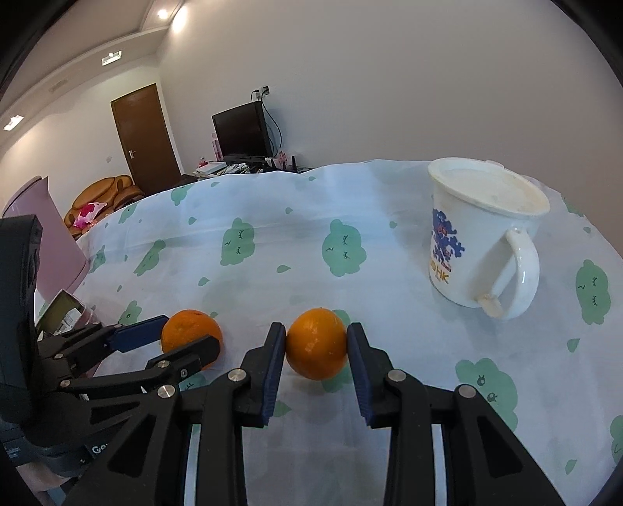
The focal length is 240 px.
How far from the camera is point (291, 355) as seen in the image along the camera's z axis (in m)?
0.118

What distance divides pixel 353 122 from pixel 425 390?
134.1 centimetres

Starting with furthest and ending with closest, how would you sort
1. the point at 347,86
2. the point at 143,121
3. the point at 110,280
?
the point at 143,121 > the point at 347,86 > the point at 110,280

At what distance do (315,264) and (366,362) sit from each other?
153 millimetres

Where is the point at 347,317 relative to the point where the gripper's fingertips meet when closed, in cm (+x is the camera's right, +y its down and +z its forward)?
(2.4, 0.1, 4.6)

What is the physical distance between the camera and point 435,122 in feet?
2.692

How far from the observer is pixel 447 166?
0.154 metres

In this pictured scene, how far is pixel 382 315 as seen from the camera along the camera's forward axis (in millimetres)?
175

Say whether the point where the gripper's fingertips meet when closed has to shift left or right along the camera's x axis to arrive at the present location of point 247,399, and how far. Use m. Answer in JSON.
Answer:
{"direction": "left", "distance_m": 0.023}

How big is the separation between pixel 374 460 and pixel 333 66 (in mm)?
1465

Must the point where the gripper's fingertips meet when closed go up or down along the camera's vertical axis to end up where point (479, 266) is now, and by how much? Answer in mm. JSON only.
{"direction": "up", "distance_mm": 37}

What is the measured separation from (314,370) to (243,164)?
6.358 ft

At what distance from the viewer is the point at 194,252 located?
0.270 m

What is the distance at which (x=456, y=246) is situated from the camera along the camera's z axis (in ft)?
0.463

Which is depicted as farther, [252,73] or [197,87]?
[197,87]

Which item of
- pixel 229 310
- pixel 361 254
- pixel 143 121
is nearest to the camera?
pixel 229 310

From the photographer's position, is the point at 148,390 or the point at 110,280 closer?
the point at 148,390

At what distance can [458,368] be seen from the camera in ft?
0.420

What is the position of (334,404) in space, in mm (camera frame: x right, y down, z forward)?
(12, 83, 127)

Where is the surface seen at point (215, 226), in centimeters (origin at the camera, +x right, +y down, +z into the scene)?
(-12.5, -5.1, 28.4)

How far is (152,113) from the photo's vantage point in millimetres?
2742

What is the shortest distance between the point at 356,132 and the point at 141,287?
1.258 metres

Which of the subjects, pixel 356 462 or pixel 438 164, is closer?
pixel 356 462

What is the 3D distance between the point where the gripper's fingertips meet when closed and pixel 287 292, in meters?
0.082

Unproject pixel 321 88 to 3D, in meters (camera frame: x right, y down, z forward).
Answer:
(0.045, -1.025, 1.095)

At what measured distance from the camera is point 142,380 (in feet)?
0.273
